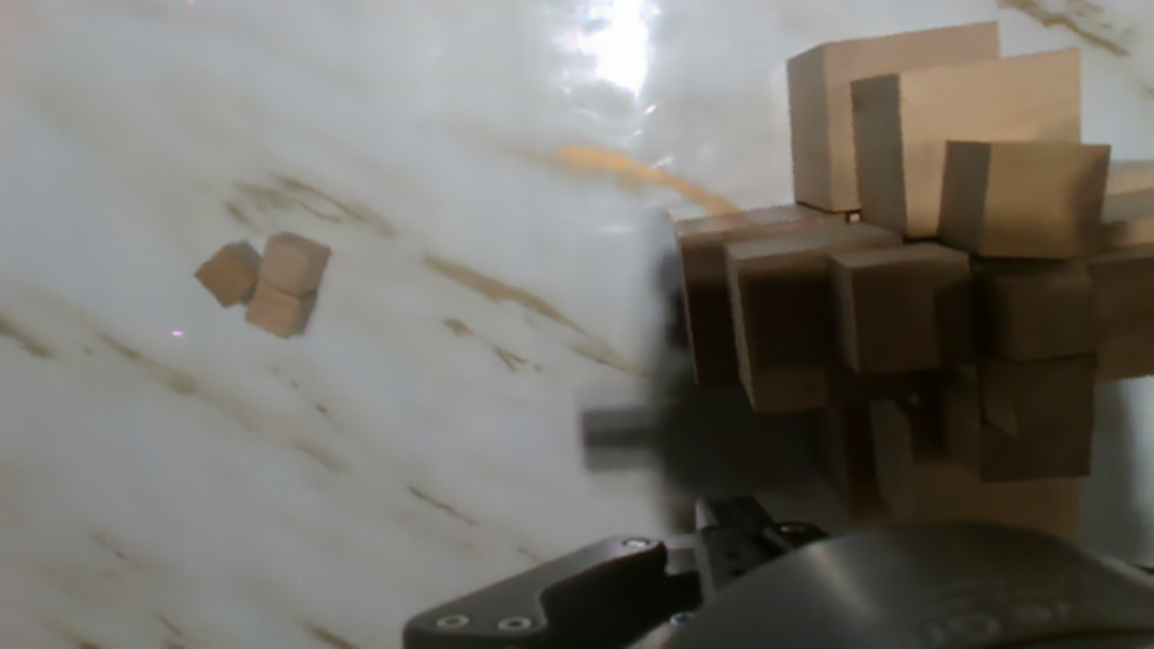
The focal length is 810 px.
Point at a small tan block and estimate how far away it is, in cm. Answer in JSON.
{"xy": [226, 273], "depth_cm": 34.6}
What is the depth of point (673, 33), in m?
0.334
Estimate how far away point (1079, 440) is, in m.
0.212
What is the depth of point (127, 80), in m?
0.350
